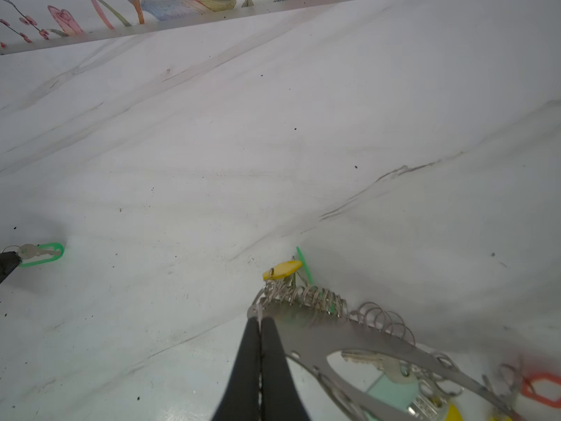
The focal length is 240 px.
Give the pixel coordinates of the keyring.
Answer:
[349,338]

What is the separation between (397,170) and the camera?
0.793ft

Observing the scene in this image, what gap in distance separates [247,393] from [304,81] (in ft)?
0.96

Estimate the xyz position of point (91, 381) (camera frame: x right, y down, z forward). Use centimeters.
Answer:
(-20.4, 17.2, 24.3)

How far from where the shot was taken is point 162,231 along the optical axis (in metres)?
0.27

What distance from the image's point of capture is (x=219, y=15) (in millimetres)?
354

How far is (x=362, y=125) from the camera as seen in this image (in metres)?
0.26

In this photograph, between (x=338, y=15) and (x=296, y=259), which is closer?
(x=296, y=259)

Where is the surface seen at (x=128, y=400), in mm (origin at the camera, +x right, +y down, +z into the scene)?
(-154, 180, 233)

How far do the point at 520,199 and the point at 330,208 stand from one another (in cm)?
15.4

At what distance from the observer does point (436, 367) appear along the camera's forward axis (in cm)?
19.8

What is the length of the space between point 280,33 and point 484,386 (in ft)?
1.28

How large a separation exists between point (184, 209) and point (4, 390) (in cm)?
29.2

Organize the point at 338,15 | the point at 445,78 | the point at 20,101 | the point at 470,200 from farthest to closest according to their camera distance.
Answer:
1. the point at 20,101
2. the point at 338,15
3. the point at 445,78
4. the point at 470,200

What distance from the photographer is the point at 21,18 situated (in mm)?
393

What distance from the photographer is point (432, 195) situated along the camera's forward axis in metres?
0.23

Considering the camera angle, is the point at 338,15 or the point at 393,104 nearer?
the point at 393,104

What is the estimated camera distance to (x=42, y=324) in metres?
0.27
